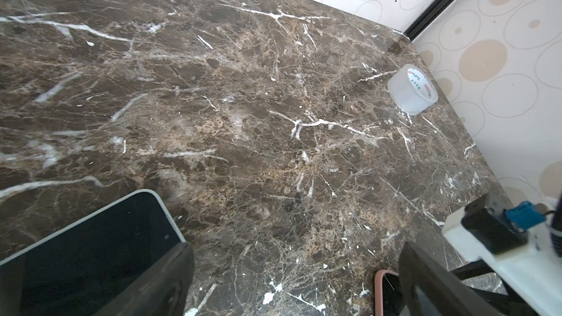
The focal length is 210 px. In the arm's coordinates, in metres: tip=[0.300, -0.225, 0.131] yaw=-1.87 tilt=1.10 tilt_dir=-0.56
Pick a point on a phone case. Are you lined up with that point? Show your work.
Phone case: pixel (379, 286)
Spot straight below the gripper: (230, 269)
Gap right in the picture ≈ 0.166 m
Gap up in the picture ≈ -0.014 m
Picture right, in the arm's axes = (cos(yaw), sin(yaw)) = (cos(-1.87), sin(-1.87)) = (-0.295, -0.956)
Picture up, in the arm's axes = (-sin(yaw), cos(yaw)) = (0.956, -0.295)
Move = gap right · picture right + gap up · picture up = 0.166 · (-0.295, -0.956) + (-0.014) · (0.956, -0.295) = (-0.062, -0.155) m
New position = tip + move = (0.300, -0.225) + (-0.062, -0.155) = (0.238, -0.380) m
Distance to move = √((-0.062)² + (-0.155)²) = 0.167 m
Lined up (within 0.02 m)? 0.167 ≥ 0.02, so no
